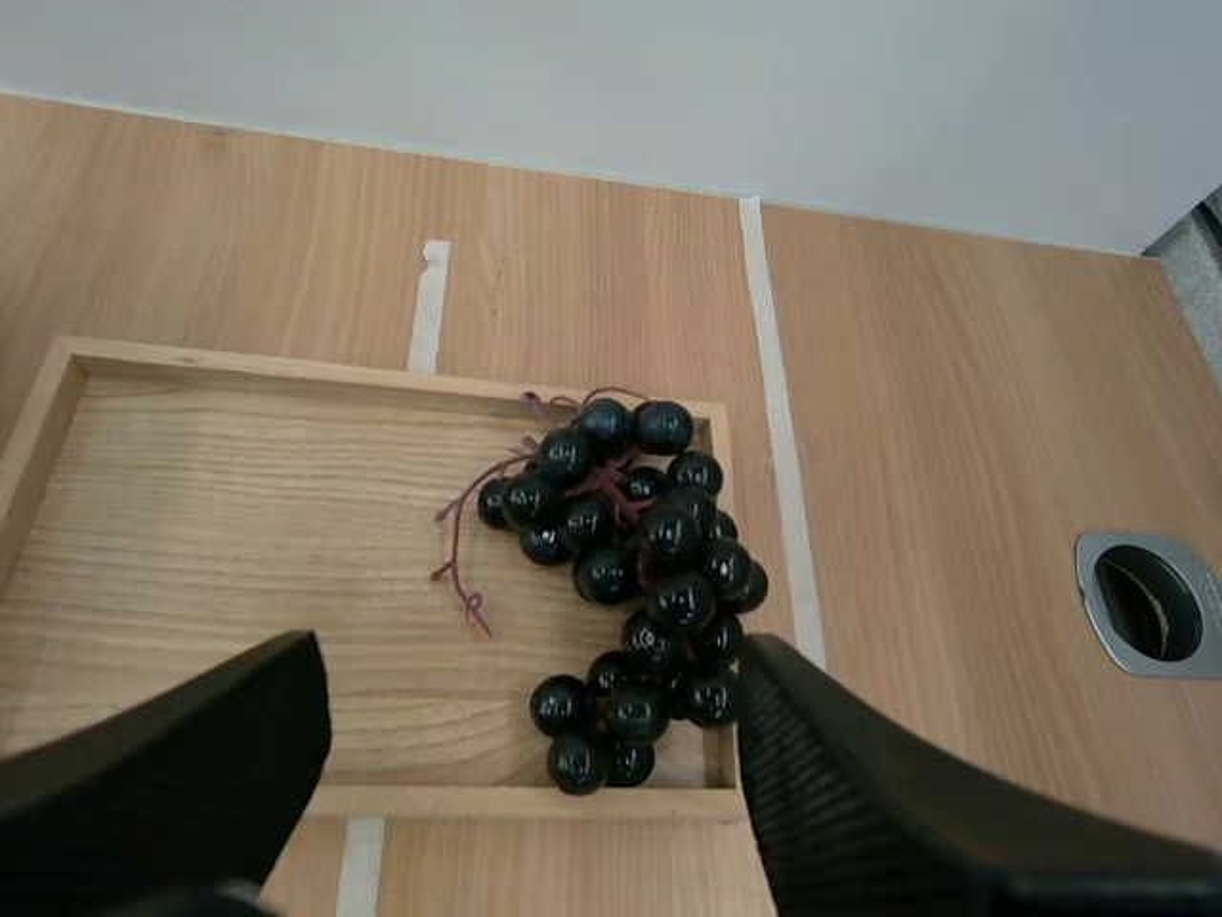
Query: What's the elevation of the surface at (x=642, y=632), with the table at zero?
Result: It's 5.0 cm up.
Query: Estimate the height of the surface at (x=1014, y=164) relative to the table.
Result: It's 4.8 cm up.
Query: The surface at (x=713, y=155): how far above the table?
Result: It's 2.4 cm up.
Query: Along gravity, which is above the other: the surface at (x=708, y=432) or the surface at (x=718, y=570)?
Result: The surface at (x=718, y=570) is higher.
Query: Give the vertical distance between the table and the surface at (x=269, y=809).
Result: Its height is 16.2 cm.
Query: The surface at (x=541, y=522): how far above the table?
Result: It's 3.7 cm up.
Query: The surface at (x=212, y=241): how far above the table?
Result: It's 0.0 cm up.
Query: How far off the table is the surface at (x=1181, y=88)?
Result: Its height is 10.1 cm.
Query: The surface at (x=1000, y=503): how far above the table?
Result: It's 0.0 cm up.
